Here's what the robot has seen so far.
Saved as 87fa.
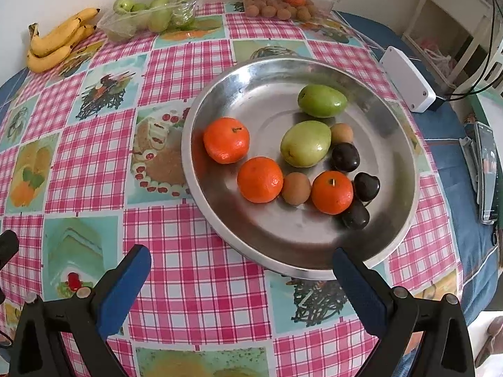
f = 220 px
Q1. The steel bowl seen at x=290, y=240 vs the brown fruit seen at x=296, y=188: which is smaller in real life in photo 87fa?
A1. the brown fruit

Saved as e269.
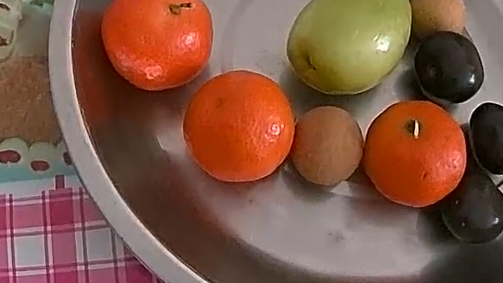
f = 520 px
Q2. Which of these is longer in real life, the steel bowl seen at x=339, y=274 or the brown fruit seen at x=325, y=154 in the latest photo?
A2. the steel bowl

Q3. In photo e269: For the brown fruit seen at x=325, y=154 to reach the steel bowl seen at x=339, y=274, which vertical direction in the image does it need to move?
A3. down

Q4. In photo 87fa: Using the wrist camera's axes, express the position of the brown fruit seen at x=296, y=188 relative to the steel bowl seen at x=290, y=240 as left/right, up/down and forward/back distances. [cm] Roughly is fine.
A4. right 0 cm / up 4 cm / back 0 cm

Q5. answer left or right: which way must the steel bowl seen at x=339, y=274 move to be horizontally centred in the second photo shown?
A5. left

